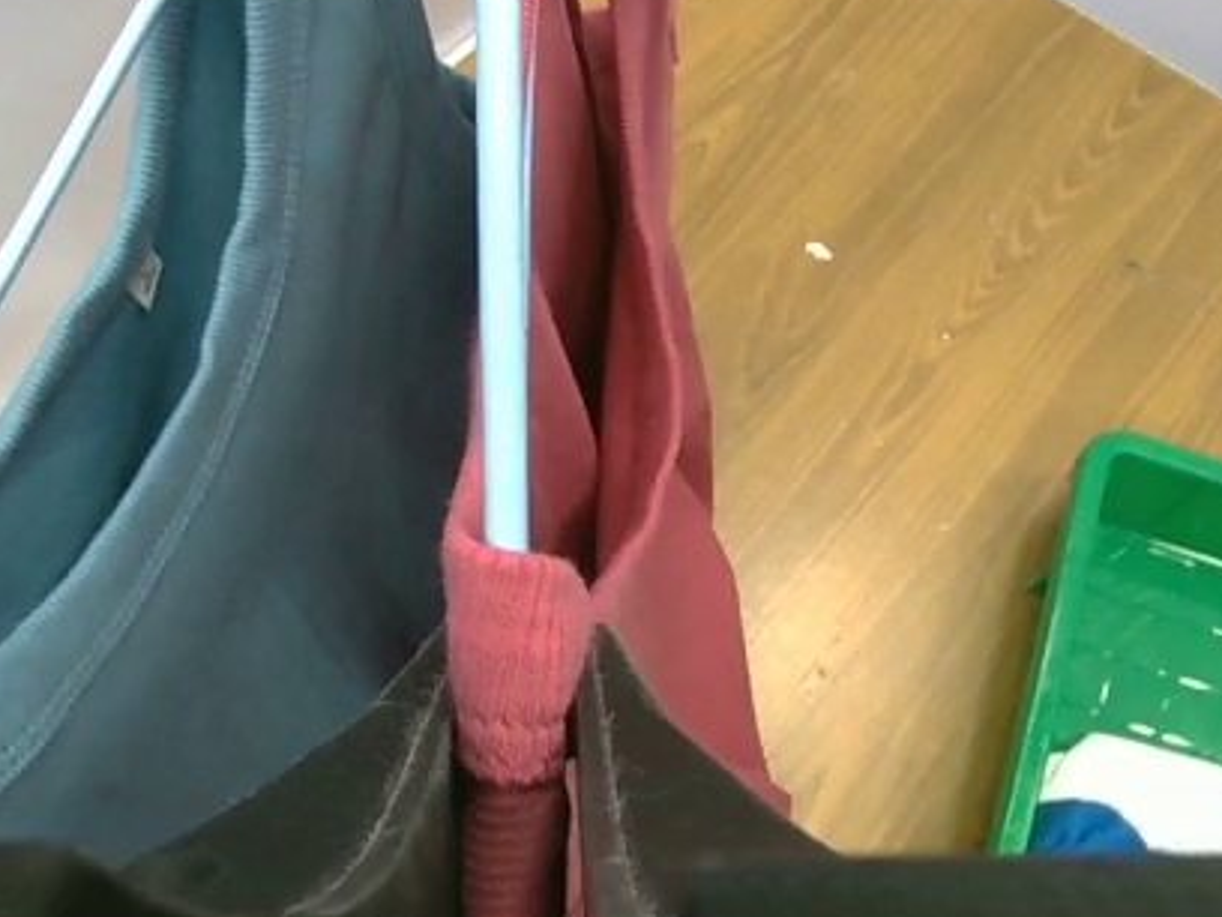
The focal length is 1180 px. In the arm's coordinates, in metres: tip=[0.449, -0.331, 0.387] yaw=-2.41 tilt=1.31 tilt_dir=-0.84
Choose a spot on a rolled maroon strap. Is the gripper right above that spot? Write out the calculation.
Rolled maroon strap: pixel (519, 636)
Going straight down, the gripper lands at: (529, 644)
Error right in the image ≈ 0.001 m
Error up in the image ≈ -0.010 m
Image right, in the arm's axes = (cos(yaw), sin(yaw)) = (cos(-2.41), sin(-2.41)) = (-0.744, -0.668)
Image up, in the arm's axes = (-sin(yaw), cos(yaw)) = (0.668, -0.744)
Move = error right × image right + error up × image up = 0.001 × (-0.744, -0.668) + (-0.010) × (0.668, -0.744) = (-0.007, 0.007) m
New position = tip + move = (0.449, -0.331) + (-0.007, 0.007) = (0.442, -0.324) m
Distance to move = √((-0.007)² + 0.007²) = 0.010 m
Lined up (within 0.02 m)? 0.010 < 0.02, so yes
